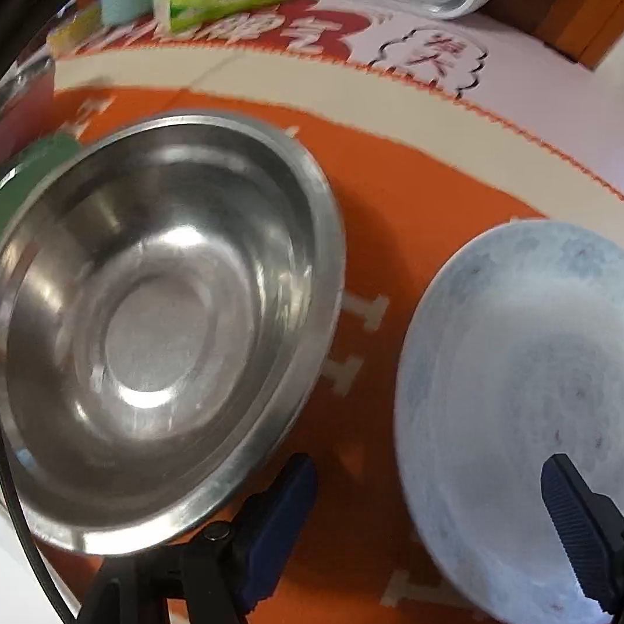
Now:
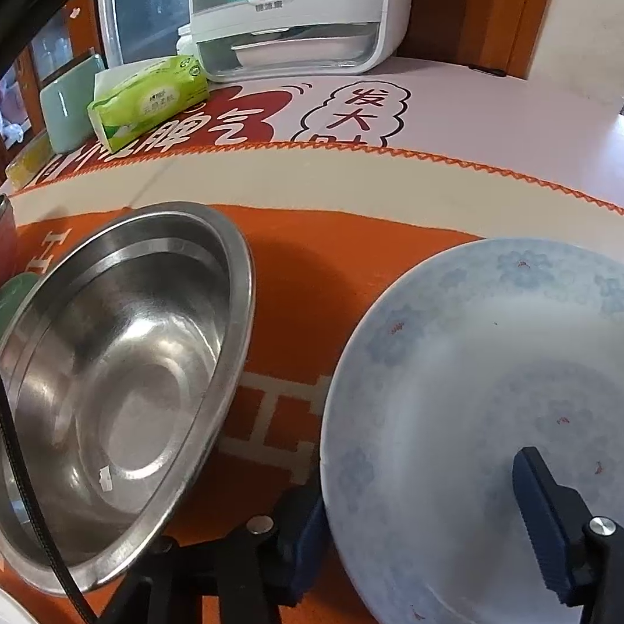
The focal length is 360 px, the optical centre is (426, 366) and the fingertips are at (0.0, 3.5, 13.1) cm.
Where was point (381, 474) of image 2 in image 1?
[432, 395]
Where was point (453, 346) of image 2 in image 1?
[512, 303]
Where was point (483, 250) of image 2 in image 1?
[558, 230]
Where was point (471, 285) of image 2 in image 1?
[536, 256]
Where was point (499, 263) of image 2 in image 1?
[564, 246]
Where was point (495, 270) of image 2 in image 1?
[559, 250]
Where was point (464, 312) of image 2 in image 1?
[526, 277]
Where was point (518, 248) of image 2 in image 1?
[584, 238]
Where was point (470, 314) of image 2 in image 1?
[530, 280]
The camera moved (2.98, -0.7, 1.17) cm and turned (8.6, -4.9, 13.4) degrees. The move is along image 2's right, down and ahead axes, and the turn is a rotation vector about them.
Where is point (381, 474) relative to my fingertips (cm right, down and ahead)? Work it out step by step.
Match in image 1: (432, 395)
Lens distortion: small
Without the rotation = (432, 395) rotated by (-8.6, 4.9, -13.4) degrees = (476, 444)
Parallax in x = 476 - 381 = 95 px
Pixels from centre = 476 - 426 = 50 px
Depth = (focal length · move right - pixels from centre · move ahead) / parallax = (360 · 2.98 - 50 · 1.17) / 95 = (1072.8 - 58.5) / 95 = 1014.3 / 95 = 10.7 cm
Right of the camera = (x - centre x) · depth / focal length = (381 - 426) · 10.7 / 360 = -1.3 cm
Down from the camera = (y - centre y) · depth / focal length = (474 - 366) · 10.7 / 360 = 3.2 cm
From the fingertips = (right, down, depth) - fingertips = (-1.3, 3.2, 10.7) - (0.0, 3.5, 13.1) = (-1.3, -0.3, -2.4) cm
Would closing now pinch that exact spot? yes
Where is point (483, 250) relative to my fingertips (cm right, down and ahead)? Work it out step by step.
Match in image 1: (558, 230)
Lens distortion: too large to triangulate
Depth by eye ≈ 13.8 cm
Right of the camera ≈ 2.3 cm
Down from the camera ≈ -4.7 cm
From the fingertips = (right, down, depth) - fingertips = (2.3, -4.7, 13.8) - (0.0, 3.5, 13.1) = (2.3, -8.2, 0.7) cm
Would closing now pinch that exact spot? no
